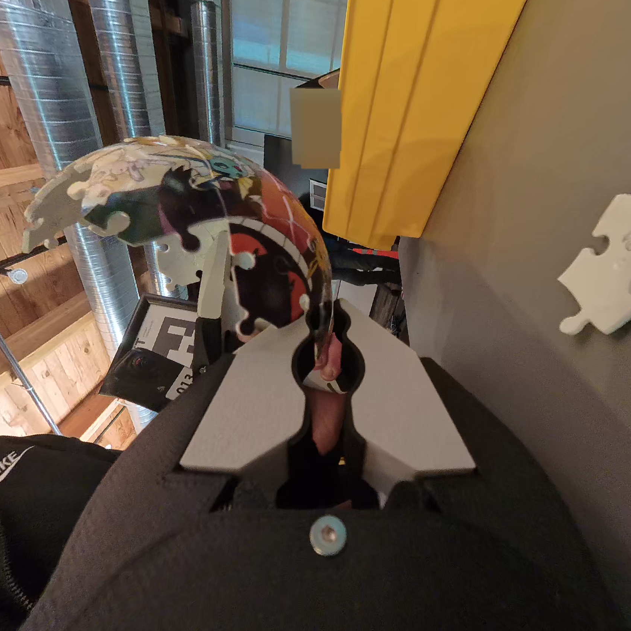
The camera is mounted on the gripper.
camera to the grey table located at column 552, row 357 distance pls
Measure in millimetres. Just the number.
93
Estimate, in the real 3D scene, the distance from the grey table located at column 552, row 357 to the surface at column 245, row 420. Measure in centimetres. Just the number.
9.5
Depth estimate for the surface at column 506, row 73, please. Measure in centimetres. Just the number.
18.6
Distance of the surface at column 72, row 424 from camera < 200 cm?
no
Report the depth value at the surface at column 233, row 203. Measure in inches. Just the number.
3.8
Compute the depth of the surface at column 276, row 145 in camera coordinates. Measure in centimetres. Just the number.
328.4
